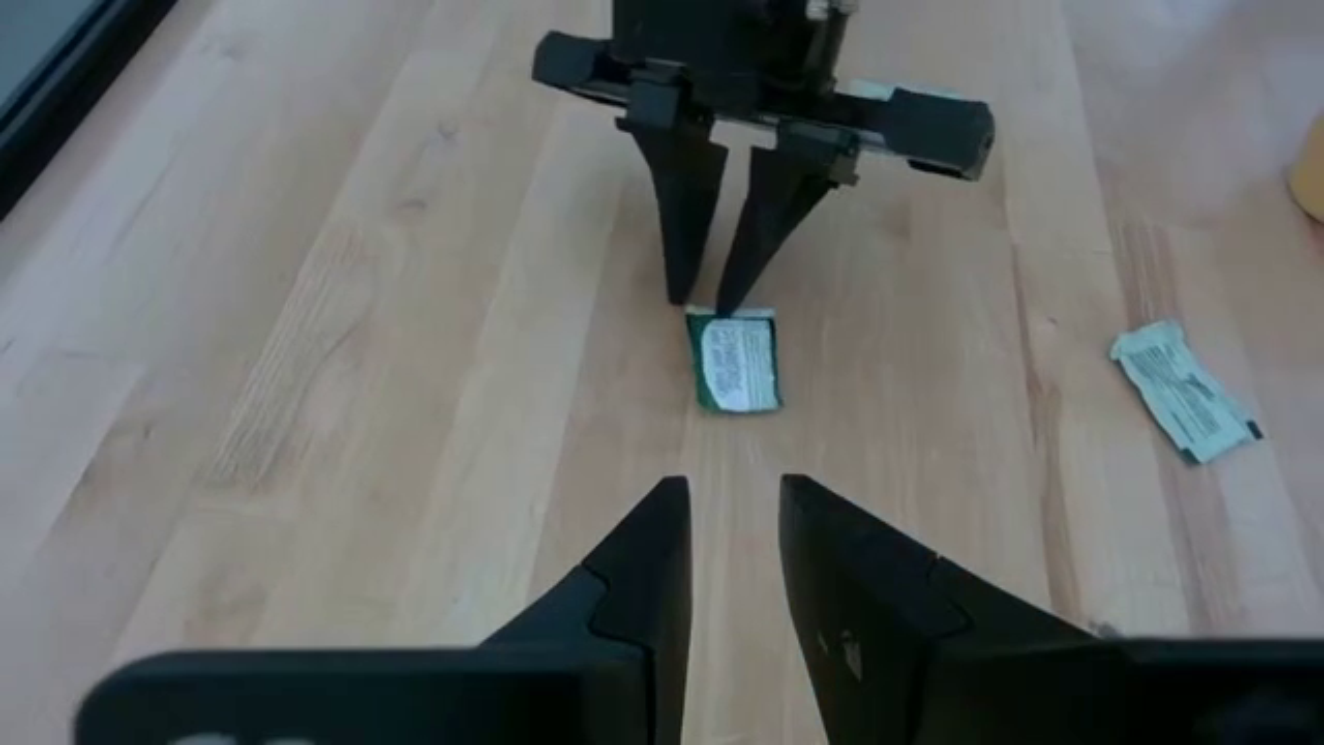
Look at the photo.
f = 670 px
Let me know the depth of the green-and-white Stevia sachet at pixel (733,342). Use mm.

It's 281mm away.

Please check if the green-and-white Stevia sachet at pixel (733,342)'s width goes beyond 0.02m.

Yes.

